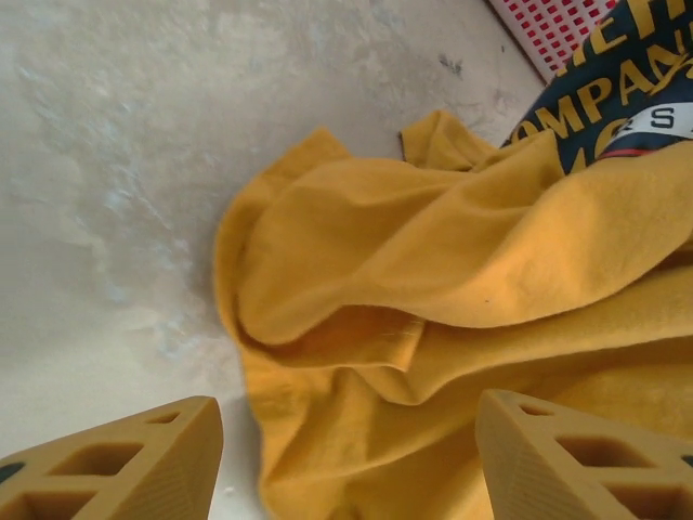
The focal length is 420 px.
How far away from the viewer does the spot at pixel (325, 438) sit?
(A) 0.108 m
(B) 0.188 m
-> B
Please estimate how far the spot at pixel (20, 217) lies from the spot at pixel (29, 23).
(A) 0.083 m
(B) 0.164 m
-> A
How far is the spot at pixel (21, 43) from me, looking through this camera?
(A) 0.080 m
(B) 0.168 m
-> B
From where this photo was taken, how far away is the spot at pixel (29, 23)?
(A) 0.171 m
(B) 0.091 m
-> A
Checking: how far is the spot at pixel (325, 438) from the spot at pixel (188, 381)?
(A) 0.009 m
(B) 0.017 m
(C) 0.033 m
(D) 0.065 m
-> D
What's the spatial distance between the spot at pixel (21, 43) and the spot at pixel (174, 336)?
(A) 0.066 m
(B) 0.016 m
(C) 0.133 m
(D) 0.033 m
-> C
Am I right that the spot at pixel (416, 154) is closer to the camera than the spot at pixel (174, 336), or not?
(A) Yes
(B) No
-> B
